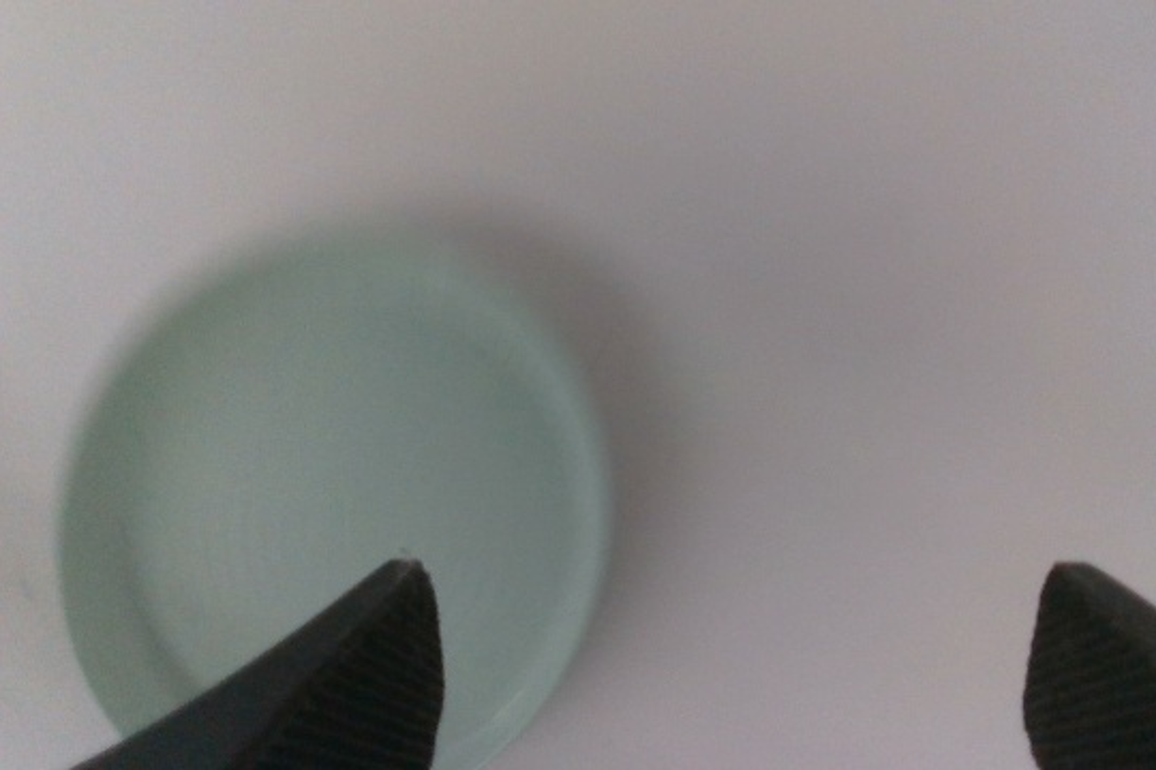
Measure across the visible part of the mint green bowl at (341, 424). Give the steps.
Real size ≈ 19.5 cm
Opposite edges: (75, 461), (609, 522)
Size in the image = √((609 − 75)² + (522 − 461)²) = 537 px
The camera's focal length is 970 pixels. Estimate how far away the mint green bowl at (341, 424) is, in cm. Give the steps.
Depth = focal length × real size ÷ size in the image = 970 × 19.5 ÷ 537 = 35.2 cm
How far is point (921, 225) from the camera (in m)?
0.362
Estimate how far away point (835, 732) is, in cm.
34.2
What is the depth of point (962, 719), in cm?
34.0
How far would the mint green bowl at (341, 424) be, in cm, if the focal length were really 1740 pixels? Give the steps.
Depth = focal length × real size ÷ size in the image = 1740 × 19.5 ÷ 537 = 63.2 cm
